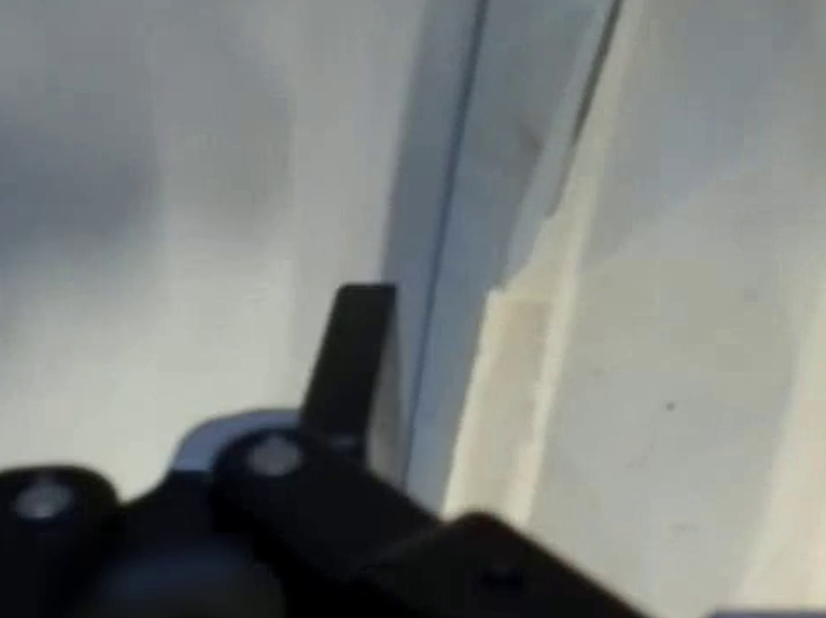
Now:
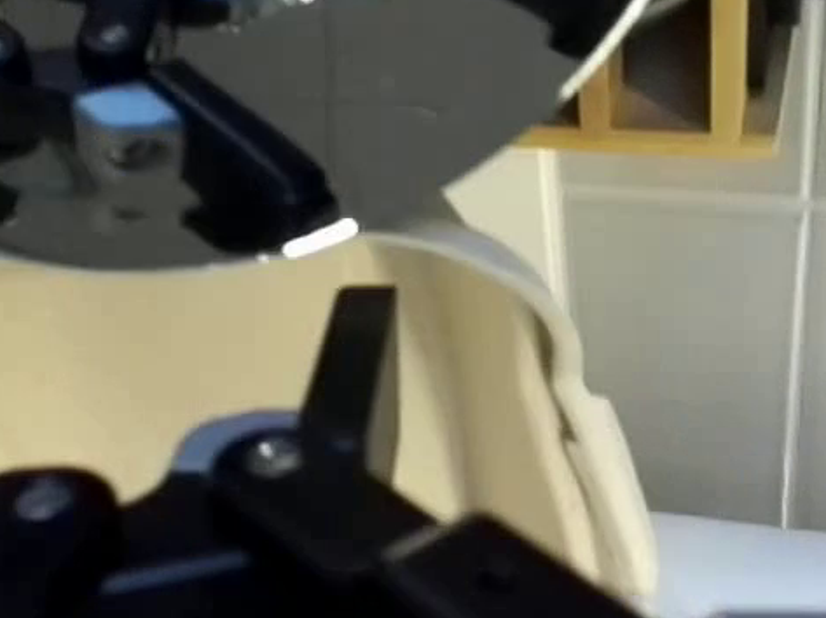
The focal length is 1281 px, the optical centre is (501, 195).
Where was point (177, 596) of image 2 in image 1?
on the gripper
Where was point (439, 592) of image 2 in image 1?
on the gripper
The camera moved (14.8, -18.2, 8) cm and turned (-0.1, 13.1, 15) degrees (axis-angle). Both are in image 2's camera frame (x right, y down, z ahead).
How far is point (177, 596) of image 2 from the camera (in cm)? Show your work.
Match in image 1: it moves with the camera, so can't triangulate
Depth by eye ~ 11.1 cm
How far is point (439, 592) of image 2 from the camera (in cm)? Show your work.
Match in image 1: it moves with the camera, so can't triangulate
Depth by eye ~ 8.9 cm
